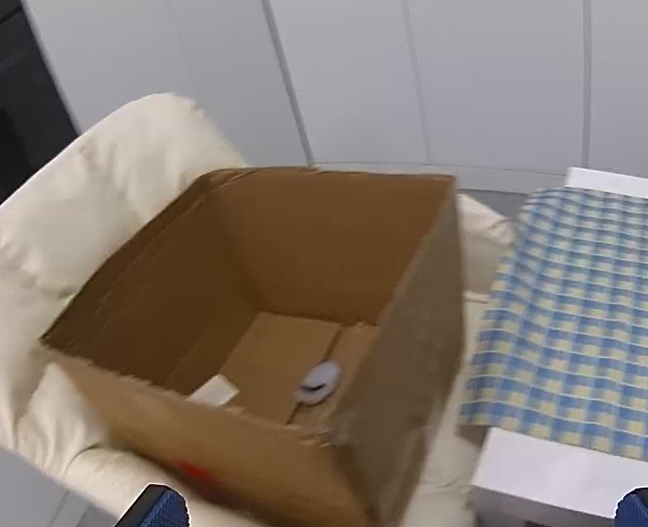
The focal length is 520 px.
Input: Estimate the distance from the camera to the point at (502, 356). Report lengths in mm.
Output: 485 mm.
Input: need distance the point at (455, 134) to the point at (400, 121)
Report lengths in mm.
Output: 171 mm.
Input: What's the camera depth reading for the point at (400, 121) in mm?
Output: 1527 mm.
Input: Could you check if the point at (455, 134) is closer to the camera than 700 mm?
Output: No.
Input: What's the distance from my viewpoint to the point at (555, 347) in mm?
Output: 486 mm.
